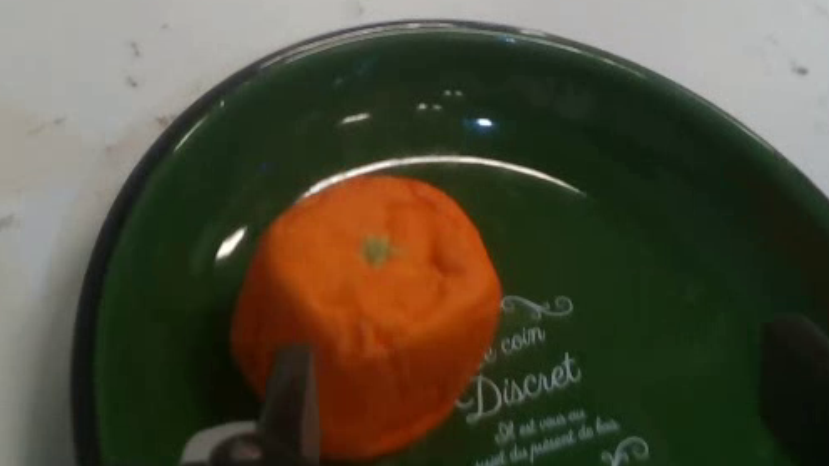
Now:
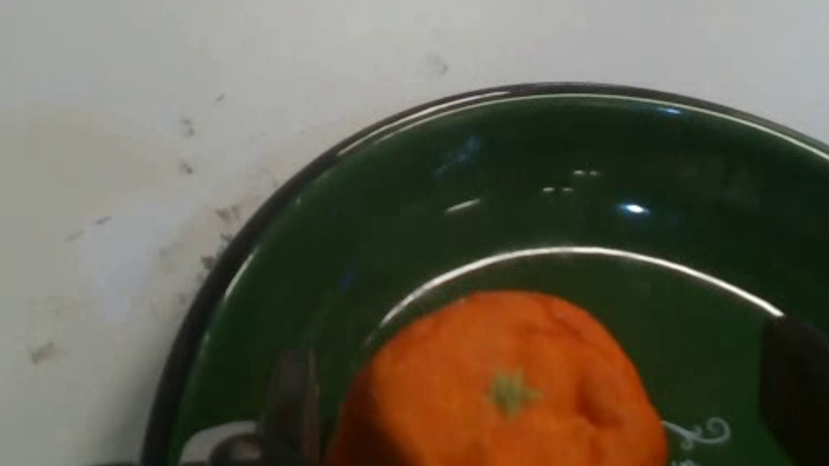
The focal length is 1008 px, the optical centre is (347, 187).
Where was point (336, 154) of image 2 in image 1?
[255, 69]
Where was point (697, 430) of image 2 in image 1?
[546, 305]
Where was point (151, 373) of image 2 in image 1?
[95, 244]
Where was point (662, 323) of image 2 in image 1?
[526, 221]
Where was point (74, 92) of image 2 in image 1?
[34, 15]
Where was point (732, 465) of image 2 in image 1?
[573, 334]
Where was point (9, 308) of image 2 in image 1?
out of view
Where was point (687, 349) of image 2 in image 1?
[544, 242]
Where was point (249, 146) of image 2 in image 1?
[186, 66]
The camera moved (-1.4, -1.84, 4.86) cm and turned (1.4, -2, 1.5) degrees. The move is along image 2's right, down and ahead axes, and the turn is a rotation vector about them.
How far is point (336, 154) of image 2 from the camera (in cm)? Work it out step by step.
Same point in image 1: (255, 69)
Lens distortion: small
With the camera's turn undone = (255, 69) rotated by (-1.4, 2, -1.5) degrees = (288, 96)
Shift in y = 96 − 154 = -58 px
Pixels from centre = 96 − 187 = -91 px
Depth = (focal length × move down − pixels from centre × move ahead) / shift = (1008 × (-1.84) − (-91) × 4.86) / (-58) = (-1854.72 − (-442.26)) / (-58) = -1412.46 / (-58) = 24.4 cm
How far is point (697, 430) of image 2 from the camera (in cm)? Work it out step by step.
Same point in image 1: (546, 305)
Lens distortion: small
With the camera's turn undone = (546, 305) rotated by (-1.4, 2, -1.5) degrees = (587, 325)
Shift in x = 587 − 697 = -110 px
Pixels from centre = 587 − 347 = 240 px
Depth = (focal length × move right − pixels from centre × move ahead) / shift = (1008 × (-1.4) − 240 × 4.86) / (-110) = (-1411.2 − 1166.4) / (-110) = -2577.6 / (-110) = 23.4 cm
